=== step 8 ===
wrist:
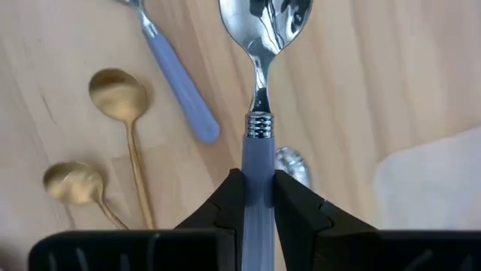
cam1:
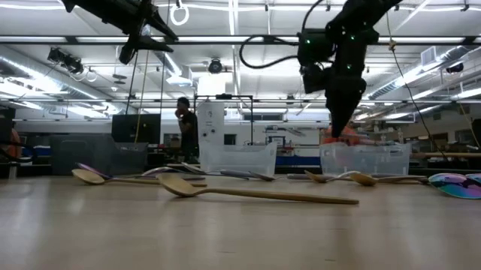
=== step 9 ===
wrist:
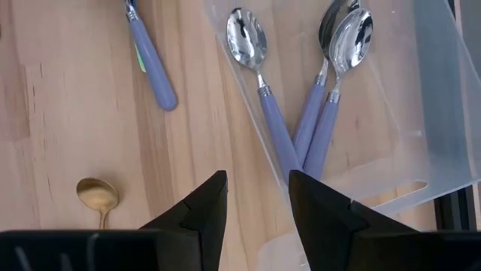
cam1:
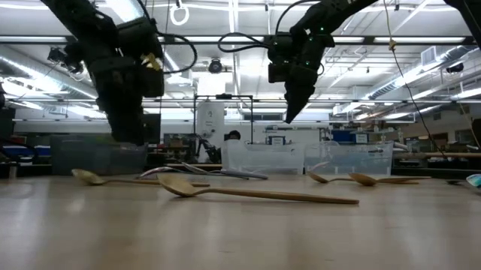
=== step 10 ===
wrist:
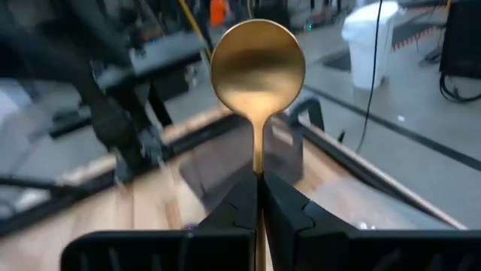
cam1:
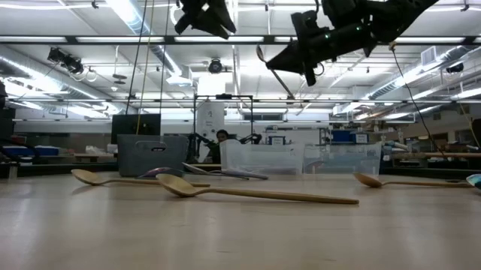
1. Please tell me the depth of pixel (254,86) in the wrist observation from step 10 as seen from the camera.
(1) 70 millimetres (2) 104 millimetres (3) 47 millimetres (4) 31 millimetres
(2)
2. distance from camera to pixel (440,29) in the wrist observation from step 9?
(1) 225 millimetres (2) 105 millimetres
(1)
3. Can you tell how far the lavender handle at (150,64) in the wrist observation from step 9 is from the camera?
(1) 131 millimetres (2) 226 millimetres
(2)
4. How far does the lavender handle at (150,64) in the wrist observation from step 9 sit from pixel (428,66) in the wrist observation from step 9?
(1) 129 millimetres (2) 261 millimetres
(2)
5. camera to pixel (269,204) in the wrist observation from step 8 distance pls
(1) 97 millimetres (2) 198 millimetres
(1)
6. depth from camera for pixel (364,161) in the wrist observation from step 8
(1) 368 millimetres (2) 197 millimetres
(2)
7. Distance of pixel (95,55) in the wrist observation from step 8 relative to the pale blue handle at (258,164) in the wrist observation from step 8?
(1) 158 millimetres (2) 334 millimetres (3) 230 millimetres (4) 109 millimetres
(1)
